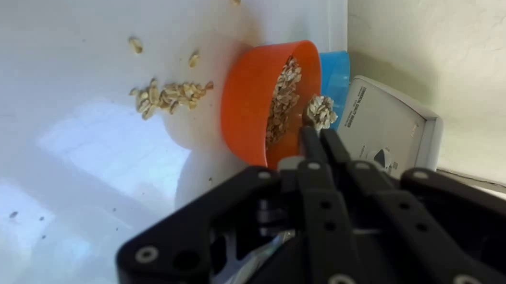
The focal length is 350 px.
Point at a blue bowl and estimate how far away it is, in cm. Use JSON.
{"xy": [333, 59], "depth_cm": 37.5}
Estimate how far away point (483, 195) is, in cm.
11.0
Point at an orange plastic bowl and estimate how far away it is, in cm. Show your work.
Location: (254, 74)
Endpoints: (246, 161), (287, 43)
Span in the image = √((287 - 246)² + (161 - 43)²) = 125 px
Real span ≈ 9.6 cm
Distance = focal length × real span / span in the image = 350 × 9.6 / 125 = 26.9 cm
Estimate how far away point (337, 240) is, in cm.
8.2
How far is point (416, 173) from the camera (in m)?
0.12
